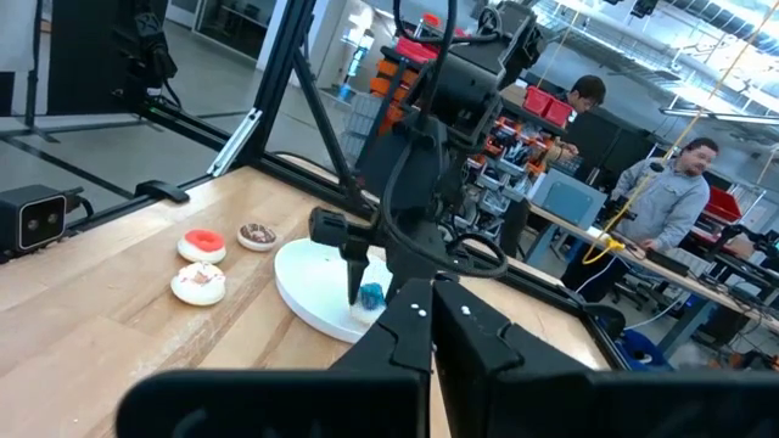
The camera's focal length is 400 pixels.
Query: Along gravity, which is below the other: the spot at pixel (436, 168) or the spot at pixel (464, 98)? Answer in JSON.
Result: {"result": "spot at pixel (436, 168)"}
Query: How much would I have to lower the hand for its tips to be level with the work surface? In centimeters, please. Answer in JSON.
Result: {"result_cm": 22.4}
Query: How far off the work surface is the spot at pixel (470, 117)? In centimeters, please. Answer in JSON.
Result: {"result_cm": 25.7}
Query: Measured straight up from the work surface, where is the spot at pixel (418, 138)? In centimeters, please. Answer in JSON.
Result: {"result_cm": 23.0}
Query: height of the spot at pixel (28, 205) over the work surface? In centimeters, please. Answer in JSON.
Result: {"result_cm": 4.4}
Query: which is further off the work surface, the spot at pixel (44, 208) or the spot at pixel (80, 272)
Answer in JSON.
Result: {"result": "spot at pixel (44, 208)"}
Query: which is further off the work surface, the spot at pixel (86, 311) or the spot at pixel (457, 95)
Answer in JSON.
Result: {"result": "spot at pixel (457, 95)"}
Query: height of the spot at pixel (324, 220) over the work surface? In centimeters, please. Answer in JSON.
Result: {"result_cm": 11.4}
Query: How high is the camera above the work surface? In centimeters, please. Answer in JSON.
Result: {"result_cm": 27.3}
